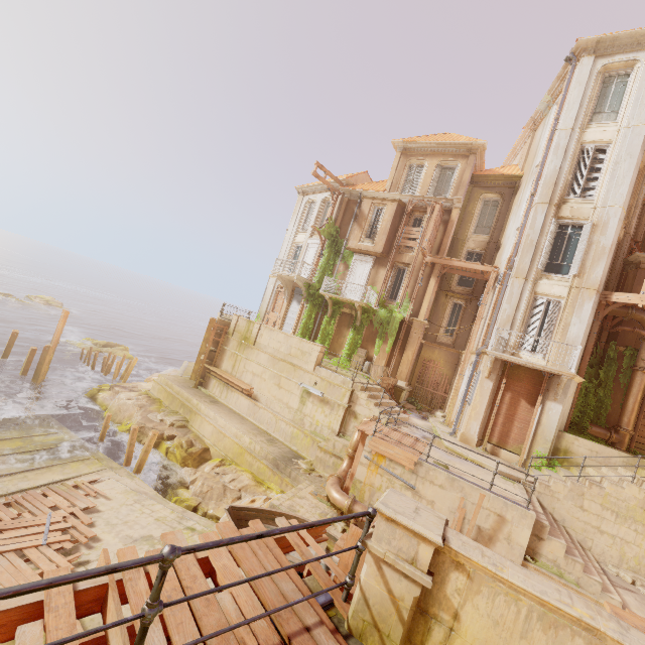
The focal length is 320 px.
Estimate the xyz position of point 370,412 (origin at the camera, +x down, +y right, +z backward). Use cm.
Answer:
(437, 232, -1563)

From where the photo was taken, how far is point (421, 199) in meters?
22.3

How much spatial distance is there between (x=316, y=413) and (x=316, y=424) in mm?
558

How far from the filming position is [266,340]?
20.4 metres

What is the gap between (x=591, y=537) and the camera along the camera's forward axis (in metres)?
11.1

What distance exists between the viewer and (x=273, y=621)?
2773 mm

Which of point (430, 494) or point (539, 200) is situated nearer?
point (430, 494)

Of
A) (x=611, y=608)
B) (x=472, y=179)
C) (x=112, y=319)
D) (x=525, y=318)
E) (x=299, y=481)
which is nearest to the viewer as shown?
(x=611, y=608)

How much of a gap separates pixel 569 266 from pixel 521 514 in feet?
38.0

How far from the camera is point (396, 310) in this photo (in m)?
21.9

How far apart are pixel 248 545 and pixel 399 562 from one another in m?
1.64

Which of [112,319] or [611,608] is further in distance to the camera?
[112,319]

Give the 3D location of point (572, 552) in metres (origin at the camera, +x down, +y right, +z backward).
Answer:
(6.71, 7.29, -9.39)

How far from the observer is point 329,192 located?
26.5m

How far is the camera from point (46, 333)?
37875 millimetres

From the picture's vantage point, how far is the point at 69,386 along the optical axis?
25.3 m

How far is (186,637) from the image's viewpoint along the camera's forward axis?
2379 mm

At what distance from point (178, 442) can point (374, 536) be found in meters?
17.3

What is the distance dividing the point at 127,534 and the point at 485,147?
1074 inches

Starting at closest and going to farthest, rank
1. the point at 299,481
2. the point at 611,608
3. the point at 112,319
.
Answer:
the point at 611,608 < the point at 299,481 < the point at 112,319

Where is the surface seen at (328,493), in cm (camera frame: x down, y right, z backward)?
(619, 20, -1169)

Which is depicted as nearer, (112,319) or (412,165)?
(412,165)

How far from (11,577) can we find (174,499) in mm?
6755
